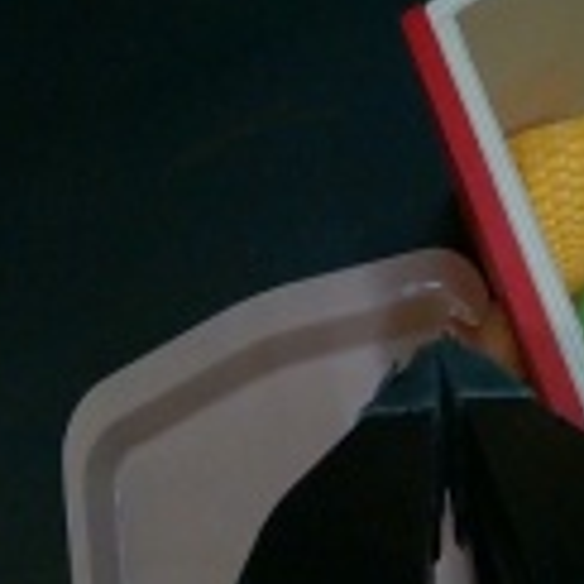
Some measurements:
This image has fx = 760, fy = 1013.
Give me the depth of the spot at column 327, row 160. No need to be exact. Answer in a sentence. The spot at column 327, row 160 sits 11 inches from the camera.
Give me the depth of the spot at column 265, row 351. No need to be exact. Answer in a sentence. The spot at column 265, row 351 sits 11 inches from the camera.
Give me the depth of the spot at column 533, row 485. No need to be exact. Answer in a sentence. The spot at column 533, row 485 sits 3 inches from the camera.
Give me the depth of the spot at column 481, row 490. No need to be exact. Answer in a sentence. The spot at column 481, row 490 sits 4 inches from the camera.
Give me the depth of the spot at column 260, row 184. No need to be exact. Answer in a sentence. The spot at column 260, row 184 sits 11 inches from the camera.
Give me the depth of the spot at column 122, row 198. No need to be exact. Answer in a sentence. The spot at column 122, row 198 sits 12 inches from the camera.
